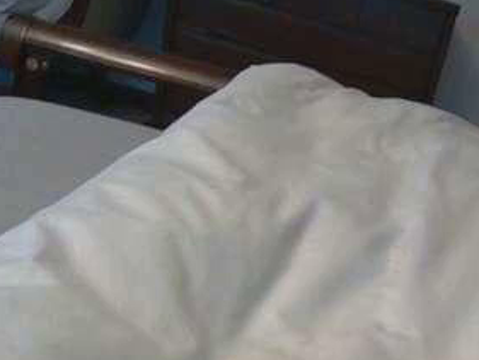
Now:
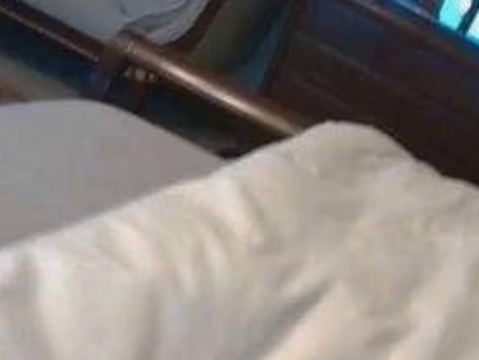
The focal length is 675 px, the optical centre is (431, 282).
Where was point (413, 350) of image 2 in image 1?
[407, 247]
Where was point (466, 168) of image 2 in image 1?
[390, 85]
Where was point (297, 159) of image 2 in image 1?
[238, 104]
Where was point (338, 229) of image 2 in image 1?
[301, 159]
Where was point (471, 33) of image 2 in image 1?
out of view
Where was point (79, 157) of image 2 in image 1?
[13, 152]
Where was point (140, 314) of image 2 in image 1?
[165, 256]
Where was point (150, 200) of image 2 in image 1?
[124, 161]
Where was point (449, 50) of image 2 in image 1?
out of view
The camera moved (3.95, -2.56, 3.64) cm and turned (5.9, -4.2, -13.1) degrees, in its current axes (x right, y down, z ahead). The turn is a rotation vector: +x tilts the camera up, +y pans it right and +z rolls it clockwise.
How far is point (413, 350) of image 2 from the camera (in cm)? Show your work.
Match in image 1: (407, 247)
Lens distortion: small
With the camera's turn undone = (407, 247) rotated by (-5.9, 4.2, 13.1) degrees = (457, 317)
Parallax in x = 457 - 413 = 44 px
Pixels from centre = 457 - 431 = 26 px
Depth = (focal length * move right - pixels from centre * move ahead) / parallax = (675 * 3.95 - 26 * 3.64) / 44 = (2666.25 - 94.64) / 44 = 2571.61 / 44 = 58.4 cm
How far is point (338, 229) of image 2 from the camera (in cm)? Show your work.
Match in image 1: (301, 159)
Lens distortion: small
With the camera's turn undone = (301, 159) rotated by (-5.9, 4.2, 13.1) degrees = (375, 210)
Parallax in x = 375 - 338 = 37 px
Pixels from centre = 375 - 431 = -56 px
Depth = (focal length * move right - pixels from centre * move ahead) / parallax = (675 * 3.95 - (-56) * 3.64) / 37 = (2666.25 - (-203.84)) / 37 = 2870.09 / 37 = 77.6 cm
